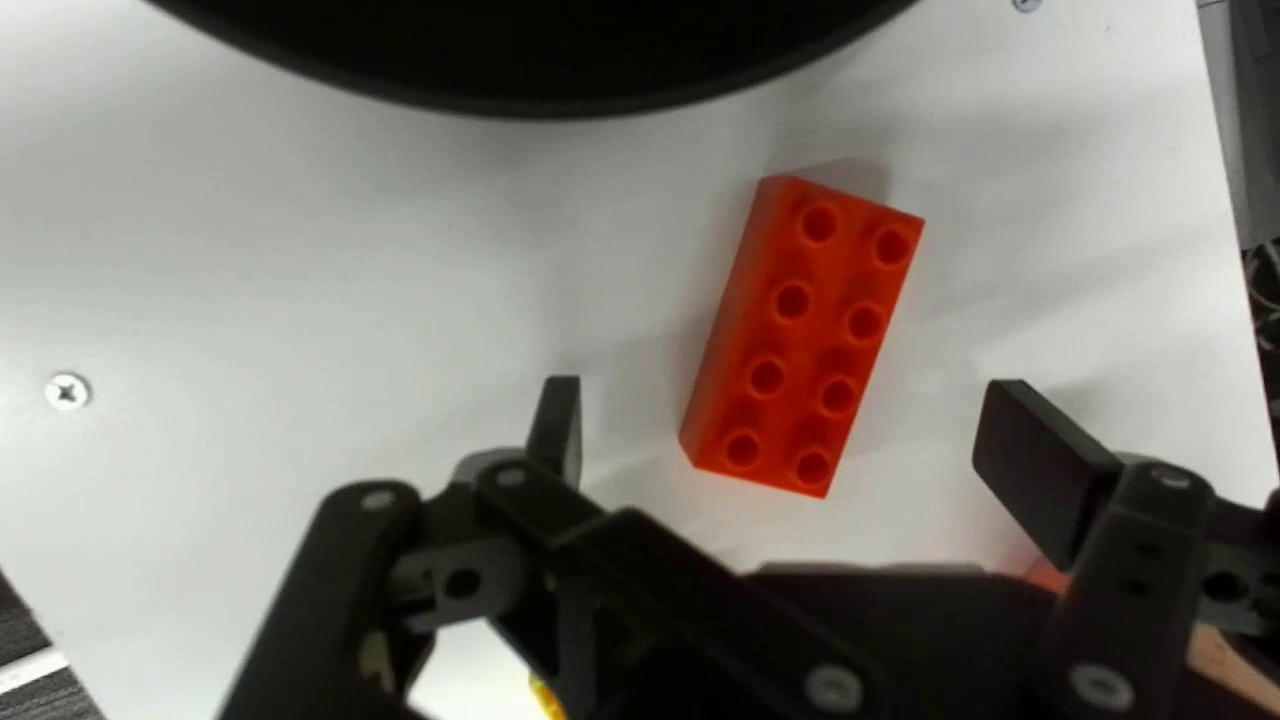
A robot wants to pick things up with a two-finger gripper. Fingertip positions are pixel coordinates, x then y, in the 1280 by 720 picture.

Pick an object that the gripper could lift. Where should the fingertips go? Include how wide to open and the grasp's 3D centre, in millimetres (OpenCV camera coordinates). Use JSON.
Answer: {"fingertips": [[672, 301], [892, 364]], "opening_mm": 54, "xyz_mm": [32, -7, 166]}

